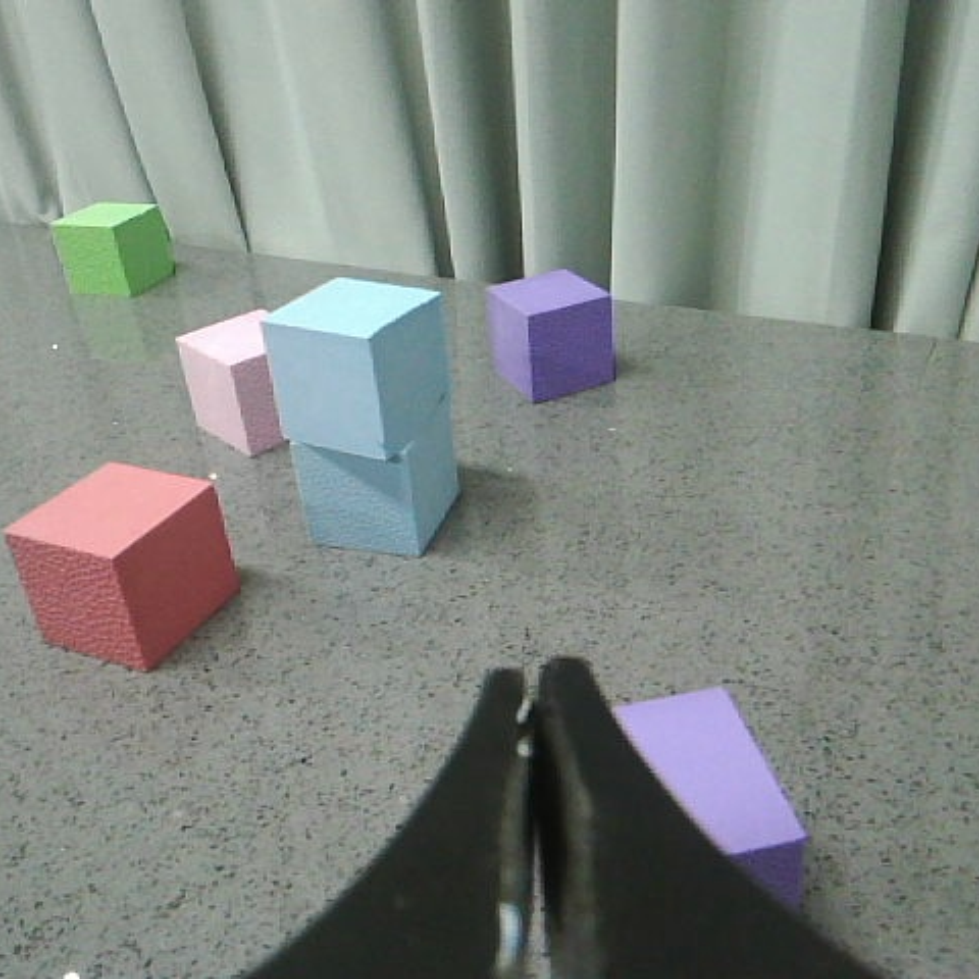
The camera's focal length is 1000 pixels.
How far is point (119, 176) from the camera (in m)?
0.951
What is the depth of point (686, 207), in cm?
74.5
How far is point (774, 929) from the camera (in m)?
0.064
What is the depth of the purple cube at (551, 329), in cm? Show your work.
Real span ≈ 8.0 cm
Endpoints: (544, 274), (561, 395)
Span in pixels = √((561 - 544)² + (395 - 274)²) = 122 px
Depth = focal length × real span / span in pixels = 1000 × 8.0 / 122 = 65.6 cm
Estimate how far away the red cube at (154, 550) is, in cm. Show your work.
Real span ≈ 9.0 cm
Endpoints: (38, 622), (220, 510)
Span in pixels = √((220 - 38)² + (622 - 510)²) = 214 px
Depth = focal length × real span / span in pixels = 1000 × 9.0 / 214 = 42.1 cm
